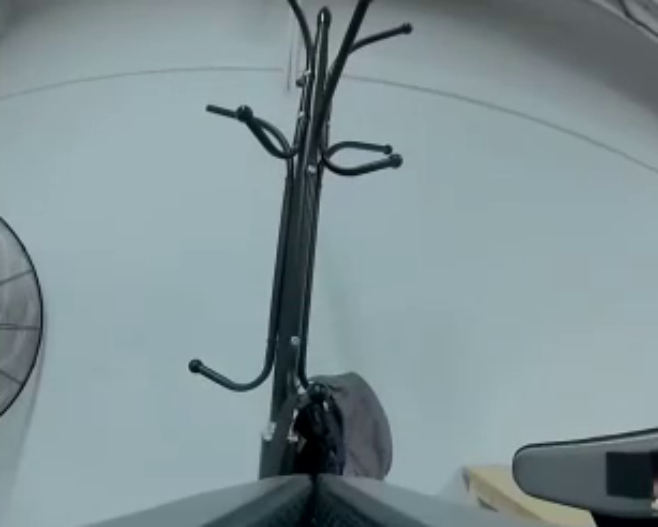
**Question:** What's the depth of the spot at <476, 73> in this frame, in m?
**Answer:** I'd say 1.445 m.

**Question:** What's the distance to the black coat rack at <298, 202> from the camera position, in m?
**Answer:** Around 0.481 m.

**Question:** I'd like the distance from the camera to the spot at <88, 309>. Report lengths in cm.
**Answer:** 97.8 cm from the camera.

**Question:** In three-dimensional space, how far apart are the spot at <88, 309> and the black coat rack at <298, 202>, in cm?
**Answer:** Around 97.7 cm.

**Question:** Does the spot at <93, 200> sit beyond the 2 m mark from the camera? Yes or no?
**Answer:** No.

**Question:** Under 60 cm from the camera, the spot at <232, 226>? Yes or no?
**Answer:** No.

